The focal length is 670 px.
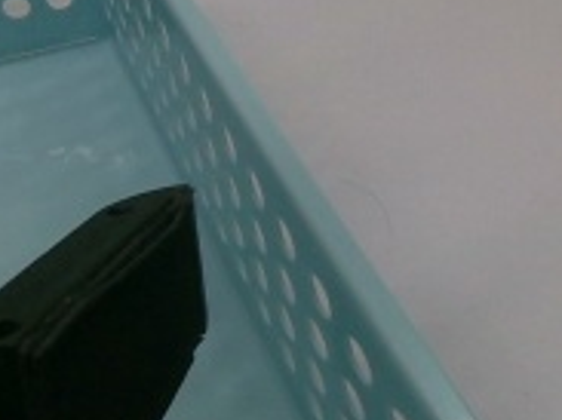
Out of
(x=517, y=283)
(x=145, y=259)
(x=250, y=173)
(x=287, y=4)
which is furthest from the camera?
(x=287, y=4)

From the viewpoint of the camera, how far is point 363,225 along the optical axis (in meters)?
0.22

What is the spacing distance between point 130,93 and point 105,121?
0.01 metres

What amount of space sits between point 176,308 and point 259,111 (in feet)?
0.19

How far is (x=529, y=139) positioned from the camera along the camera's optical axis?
24.4 cm

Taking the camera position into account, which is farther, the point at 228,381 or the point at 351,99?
the point at 351,99

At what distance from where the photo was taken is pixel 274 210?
0.14 m

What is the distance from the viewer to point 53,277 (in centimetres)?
7.6

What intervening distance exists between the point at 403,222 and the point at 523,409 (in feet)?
0.24

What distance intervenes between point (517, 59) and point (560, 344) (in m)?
0.14

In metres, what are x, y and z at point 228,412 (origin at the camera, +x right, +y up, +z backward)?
(-0.013, -0.053, -0.186)

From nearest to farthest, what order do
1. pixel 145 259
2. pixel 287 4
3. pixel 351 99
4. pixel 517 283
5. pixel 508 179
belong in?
pixel 145 259 → pixel 517 283 → pixel 508 179 → pixel 351 99 → pixel 287 4

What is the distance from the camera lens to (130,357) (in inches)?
3.19

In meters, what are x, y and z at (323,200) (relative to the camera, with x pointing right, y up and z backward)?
(0.008, 0.002, -0.124)

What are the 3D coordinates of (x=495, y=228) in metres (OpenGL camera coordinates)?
(0.073, -0.007, -0.219)

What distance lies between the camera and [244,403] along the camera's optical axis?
7.38 inches

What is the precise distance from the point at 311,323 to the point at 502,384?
7.5cm

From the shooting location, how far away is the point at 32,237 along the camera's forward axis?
0.744ft

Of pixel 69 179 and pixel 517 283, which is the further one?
pixel 69 179

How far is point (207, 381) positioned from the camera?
0.19 metres

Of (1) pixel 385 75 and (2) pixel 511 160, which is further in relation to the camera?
(1) pixel 385 75

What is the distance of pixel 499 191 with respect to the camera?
0.749 ft

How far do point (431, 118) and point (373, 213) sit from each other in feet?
0.17
